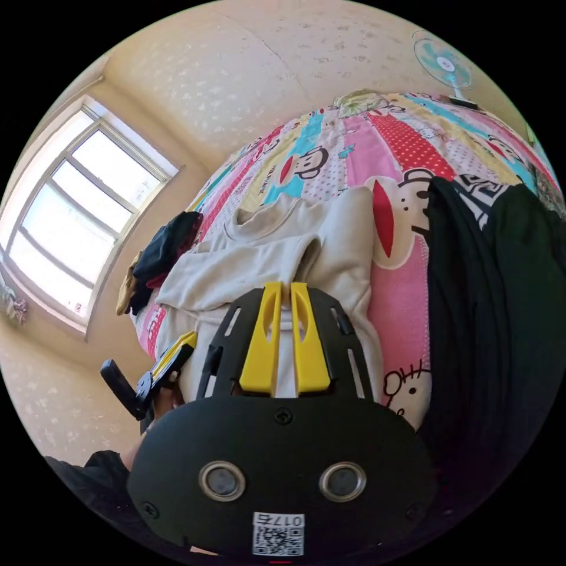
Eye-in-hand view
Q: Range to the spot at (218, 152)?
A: 1.242 metres
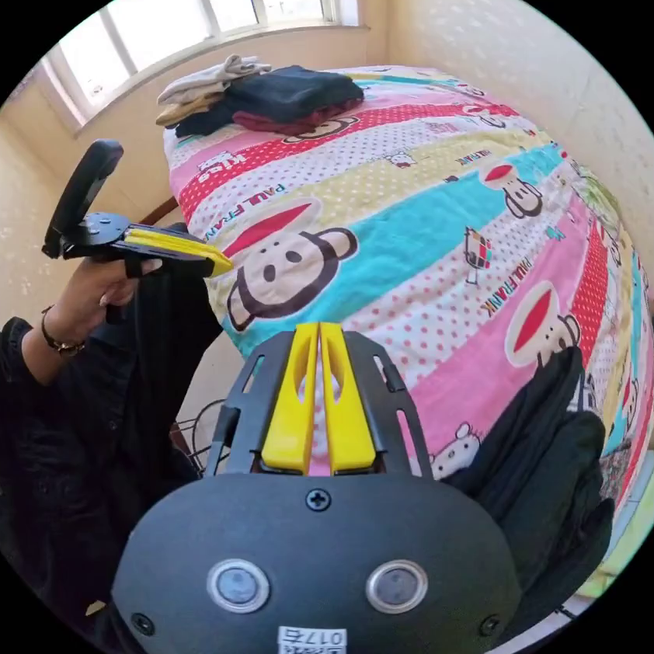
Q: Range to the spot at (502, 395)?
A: 0.221 metres
